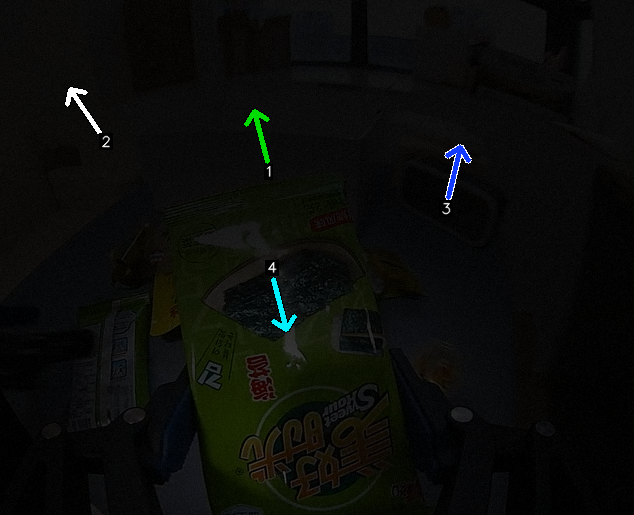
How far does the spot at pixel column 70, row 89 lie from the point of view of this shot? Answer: 0.722 m.
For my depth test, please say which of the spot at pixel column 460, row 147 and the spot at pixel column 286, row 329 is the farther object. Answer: The spot at pixel column 460, row 147.
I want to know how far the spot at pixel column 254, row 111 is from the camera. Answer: 0.467 m.
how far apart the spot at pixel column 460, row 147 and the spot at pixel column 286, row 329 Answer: 0.383 m.
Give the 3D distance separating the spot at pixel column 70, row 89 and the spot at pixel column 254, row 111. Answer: 0.913 m.
